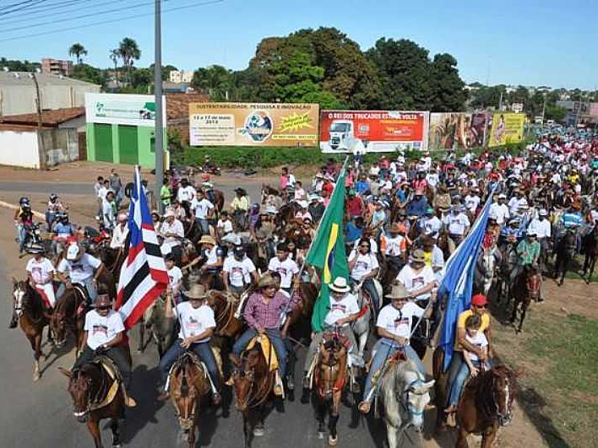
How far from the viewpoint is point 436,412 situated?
28.3ft

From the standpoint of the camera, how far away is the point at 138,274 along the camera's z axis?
8.23m

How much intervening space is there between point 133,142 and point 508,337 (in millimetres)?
28804

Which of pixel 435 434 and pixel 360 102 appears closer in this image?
pixel 435 434

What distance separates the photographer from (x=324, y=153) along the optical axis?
117 ft

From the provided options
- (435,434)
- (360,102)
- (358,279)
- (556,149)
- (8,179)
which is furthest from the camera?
(360,102)

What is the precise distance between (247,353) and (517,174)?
2249 centimetres

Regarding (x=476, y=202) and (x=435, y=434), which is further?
(x=476, y=202)

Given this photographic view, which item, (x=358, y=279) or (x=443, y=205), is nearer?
(x=358, y=279)

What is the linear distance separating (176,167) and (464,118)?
2329 cm

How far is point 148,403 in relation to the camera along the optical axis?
340 inches

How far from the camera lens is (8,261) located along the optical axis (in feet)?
52.5

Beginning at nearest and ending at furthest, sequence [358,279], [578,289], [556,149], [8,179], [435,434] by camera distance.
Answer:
[435,434], [358,279], [578,289], [8,179], [556,149]

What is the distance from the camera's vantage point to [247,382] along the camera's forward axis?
261 inches

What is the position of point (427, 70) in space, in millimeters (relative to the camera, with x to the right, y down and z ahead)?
(14555, -17365, 61628)

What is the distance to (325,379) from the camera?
6951 mm

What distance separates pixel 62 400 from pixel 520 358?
8423 mm

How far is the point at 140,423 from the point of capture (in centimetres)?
811

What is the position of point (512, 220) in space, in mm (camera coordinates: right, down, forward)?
(6076, -97, 15525)

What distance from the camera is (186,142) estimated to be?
34.9m

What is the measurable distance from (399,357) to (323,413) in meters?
1.49

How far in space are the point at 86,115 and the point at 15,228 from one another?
19.0 m

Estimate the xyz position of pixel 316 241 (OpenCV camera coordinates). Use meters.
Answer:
(0.27, 0.28, 8.56)
